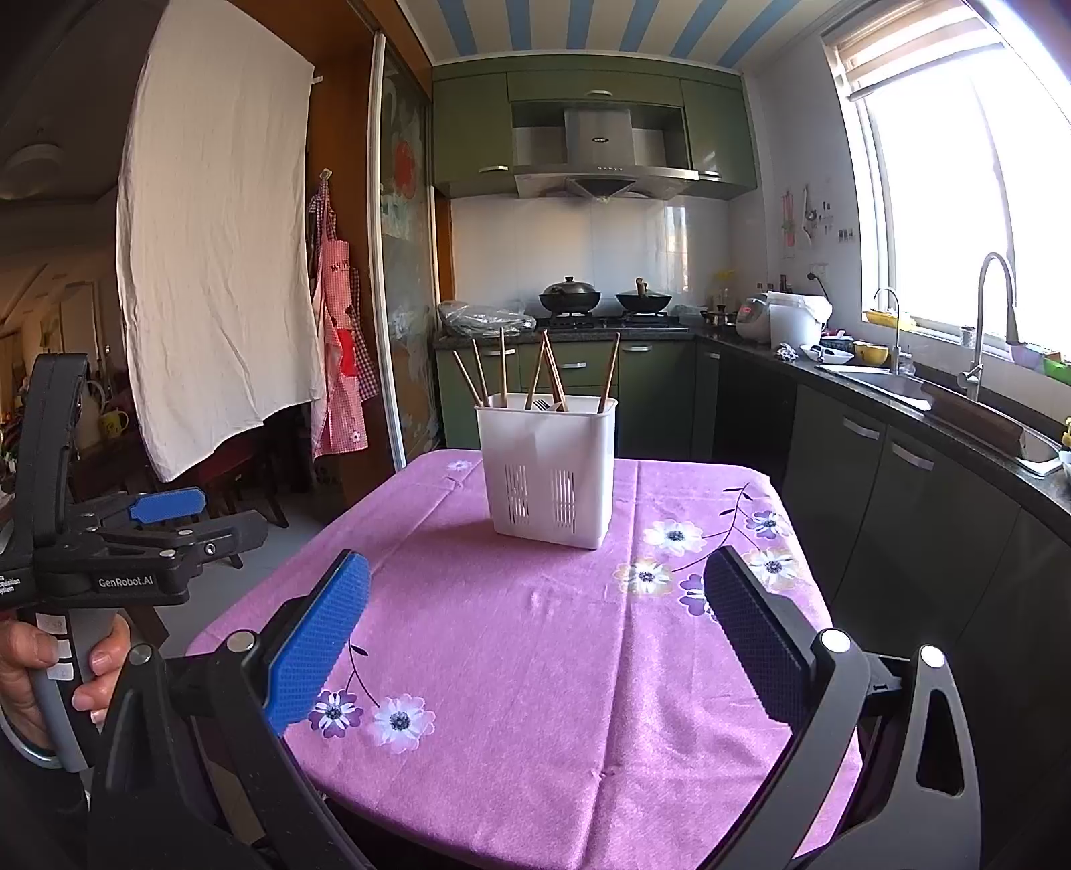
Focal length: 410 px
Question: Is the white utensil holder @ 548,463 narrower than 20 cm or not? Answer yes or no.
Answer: yes

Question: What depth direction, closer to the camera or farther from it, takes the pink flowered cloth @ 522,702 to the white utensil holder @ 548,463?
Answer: farther

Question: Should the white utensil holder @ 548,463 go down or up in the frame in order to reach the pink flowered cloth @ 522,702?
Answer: down

